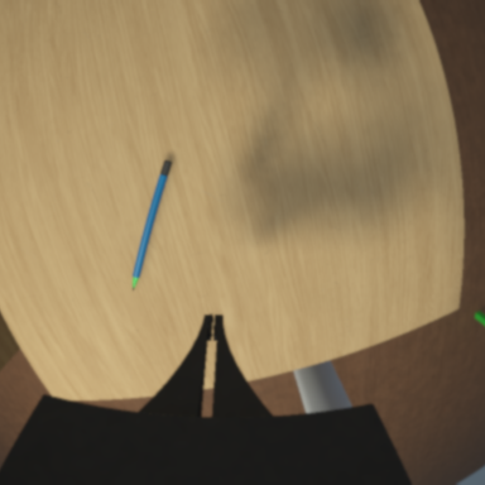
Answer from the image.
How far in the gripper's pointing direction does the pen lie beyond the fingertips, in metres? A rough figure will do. ~0.08 m
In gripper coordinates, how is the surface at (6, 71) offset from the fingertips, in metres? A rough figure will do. Left by 0.23 m, then up by 0.22 m, then forward by 0.09 m
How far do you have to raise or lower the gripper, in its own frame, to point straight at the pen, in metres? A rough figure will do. Up by 0.05 m
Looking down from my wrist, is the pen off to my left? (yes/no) Yes
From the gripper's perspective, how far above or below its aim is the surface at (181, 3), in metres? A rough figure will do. Up by 0.26 m
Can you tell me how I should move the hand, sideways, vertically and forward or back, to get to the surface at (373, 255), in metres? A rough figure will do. Right by 0.16 m, then up by 0.01 m, then forward by 0.09 m
